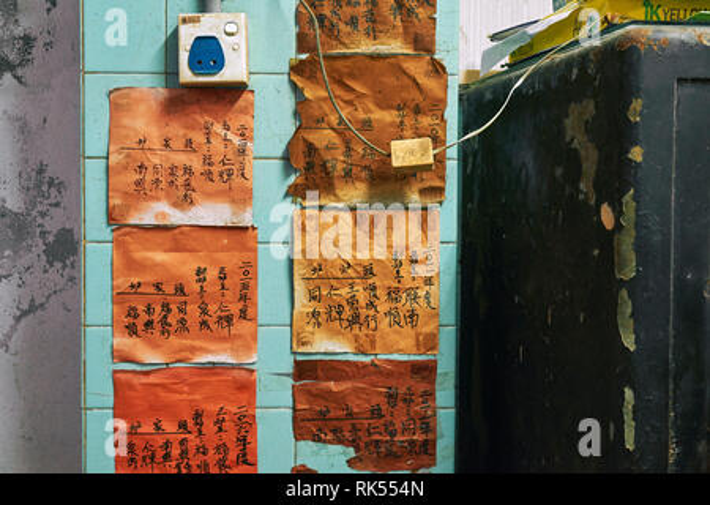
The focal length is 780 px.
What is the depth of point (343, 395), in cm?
97.8
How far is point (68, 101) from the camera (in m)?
1.082
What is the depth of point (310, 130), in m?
0.964
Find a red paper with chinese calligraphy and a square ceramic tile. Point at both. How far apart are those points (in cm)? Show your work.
Red paper with chinese calligraphy: pixel (377, 120), depth: about 96.1 cm
Square ceramic tile: pixel (101, 106), depth: about 95.8 cm
Difference across the image: about 34.1 cm
Depth difference = 96.1 - 95.8 = 0.3 cm
Total distance = sqrt(difference across the image^2 + depth difference^2) = sqrt(34.1^2 + 0.3^2) = 34.1 cm
